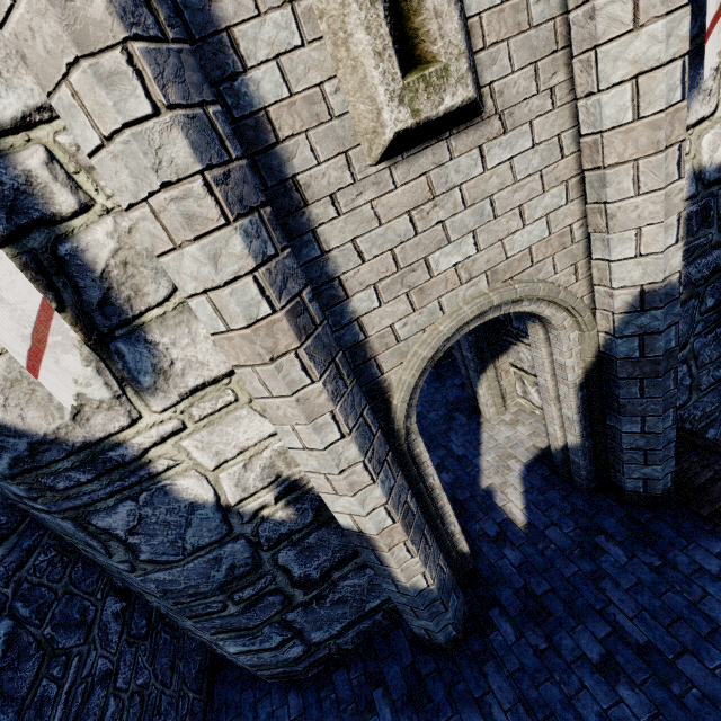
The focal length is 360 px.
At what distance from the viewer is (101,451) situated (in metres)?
2.52

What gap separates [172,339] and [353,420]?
132 centimetres

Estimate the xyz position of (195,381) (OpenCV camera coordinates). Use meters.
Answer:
(-1.17, 0.15, 2.55)

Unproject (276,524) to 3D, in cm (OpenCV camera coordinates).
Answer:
(-75, 147, 324)

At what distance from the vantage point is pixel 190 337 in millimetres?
2439

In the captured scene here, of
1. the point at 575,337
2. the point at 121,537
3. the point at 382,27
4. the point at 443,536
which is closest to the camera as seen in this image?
the point at 382,27

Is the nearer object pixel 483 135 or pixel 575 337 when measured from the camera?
pixel 483 135

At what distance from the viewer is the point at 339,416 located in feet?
7.68

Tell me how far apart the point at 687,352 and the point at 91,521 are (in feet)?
20.8

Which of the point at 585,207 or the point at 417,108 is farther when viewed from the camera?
the point at 585,207

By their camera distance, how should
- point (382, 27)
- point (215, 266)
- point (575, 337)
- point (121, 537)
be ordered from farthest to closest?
point (575, 337)
point (121, 537)
point (382, 27)
point (215, 266)

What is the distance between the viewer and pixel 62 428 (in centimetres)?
238

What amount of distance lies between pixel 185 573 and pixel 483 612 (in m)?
3.20

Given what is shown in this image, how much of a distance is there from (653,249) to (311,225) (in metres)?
2.61

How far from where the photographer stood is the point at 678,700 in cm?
300

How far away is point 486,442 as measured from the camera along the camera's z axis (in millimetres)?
5996

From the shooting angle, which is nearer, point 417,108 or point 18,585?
point 417,108

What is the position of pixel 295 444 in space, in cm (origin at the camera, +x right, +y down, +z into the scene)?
(-45, 58, 249)

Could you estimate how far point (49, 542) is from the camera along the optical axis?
354 centimetres

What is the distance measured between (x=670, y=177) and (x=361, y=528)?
11.3 feet

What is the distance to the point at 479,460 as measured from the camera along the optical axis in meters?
5.75

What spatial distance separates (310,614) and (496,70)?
5.05 m

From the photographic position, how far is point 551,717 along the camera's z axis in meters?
3.20
